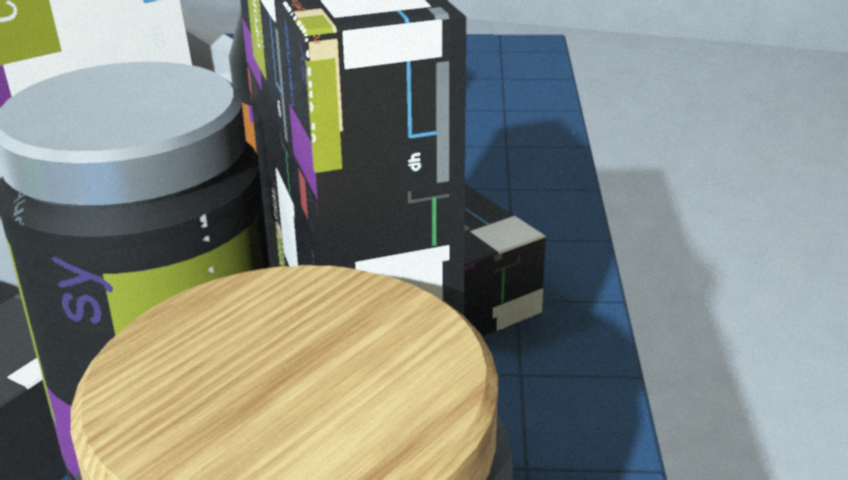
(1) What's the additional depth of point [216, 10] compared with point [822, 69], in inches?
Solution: 18.7 in
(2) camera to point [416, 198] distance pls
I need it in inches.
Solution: 8.5 in
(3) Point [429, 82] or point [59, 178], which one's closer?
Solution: Point [429, 82]
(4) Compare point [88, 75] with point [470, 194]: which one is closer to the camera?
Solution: Point [88, 75]
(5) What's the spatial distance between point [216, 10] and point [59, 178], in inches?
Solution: 115.0 in
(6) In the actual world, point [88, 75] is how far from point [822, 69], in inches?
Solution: 100.7 in
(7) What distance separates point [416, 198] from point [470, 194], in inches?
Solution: 8.8 in
